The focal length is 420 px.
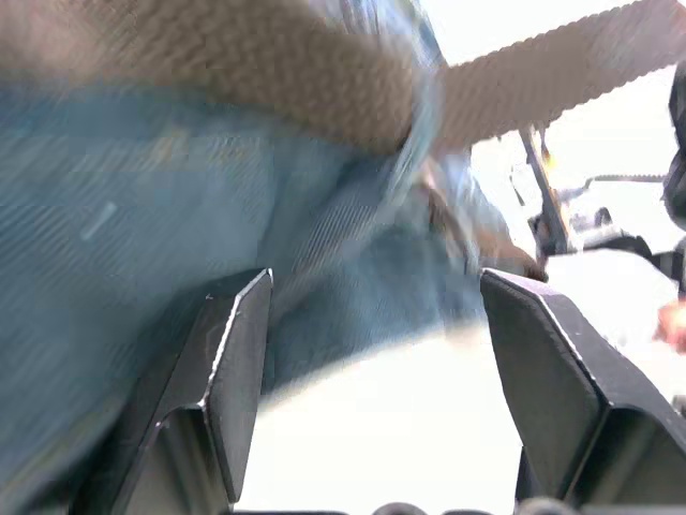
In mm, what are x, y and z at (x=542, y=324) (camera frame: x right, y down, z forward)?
(34, 11, 72)

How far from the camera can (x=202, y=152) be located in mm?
85

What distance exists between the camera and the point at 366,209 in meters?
0.103

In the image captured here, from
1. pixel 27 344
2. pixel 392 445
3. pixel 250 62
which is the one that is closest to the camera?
pixel 27 344

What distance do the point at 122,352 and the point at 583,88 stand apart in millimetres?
151

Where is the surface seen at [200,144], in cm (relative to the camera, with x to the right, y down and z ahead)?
(-2.9, -2.3, 8.5)

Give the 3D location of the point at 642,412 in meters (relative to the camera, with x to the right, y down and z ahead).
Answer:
(0.041, 0.021, 0.057)

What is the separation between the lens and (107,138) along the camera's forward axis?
2.85 inches

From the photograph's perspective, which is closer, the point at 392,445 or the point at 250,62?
the point at 250,62

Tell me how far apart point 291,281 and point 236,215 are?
20mm

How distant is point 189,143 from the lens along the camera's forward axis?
3.27 inches

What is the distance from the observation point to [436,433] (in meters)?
0.165

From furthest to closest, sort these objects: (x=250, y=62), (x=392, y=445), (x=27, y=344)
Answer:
(x=392, y=445) > (x=250, y=62) > (x=27, y=344)

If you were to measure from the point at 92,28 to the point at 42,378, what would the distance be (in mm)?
55

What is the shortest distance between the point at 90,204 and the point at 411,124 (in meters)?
0.074

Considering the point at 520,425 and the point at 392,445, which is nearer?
the point at 520,425

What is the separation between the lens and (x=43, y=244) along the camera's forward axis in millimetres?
65

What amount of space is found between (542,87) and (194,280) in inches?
4.79

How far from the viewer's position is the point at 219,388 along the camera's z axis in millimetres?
63

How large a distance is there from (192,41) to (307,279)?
2.16 inches

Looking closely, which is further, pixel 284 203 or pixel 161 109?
pixel 284 203

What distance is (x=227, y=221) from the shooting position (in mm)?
90

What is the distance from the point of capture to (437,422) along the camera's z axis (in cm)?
16.9
